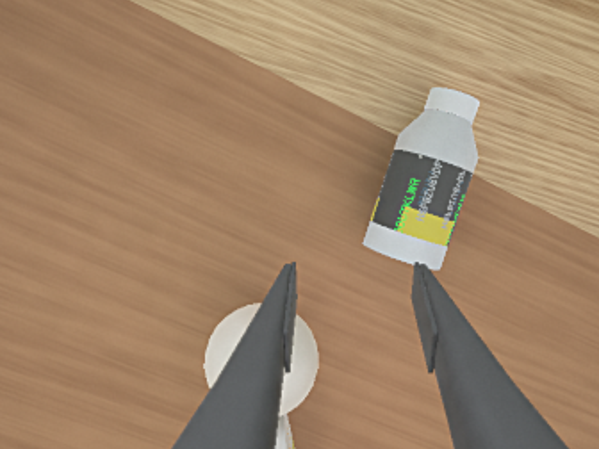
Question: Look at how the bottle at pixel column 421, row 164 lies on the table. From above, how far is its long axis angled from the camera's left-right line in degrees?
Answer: roughly 72 degrees

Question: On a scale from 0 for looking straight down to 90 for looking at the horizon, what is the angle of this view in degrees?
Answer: roughly 8 degrees

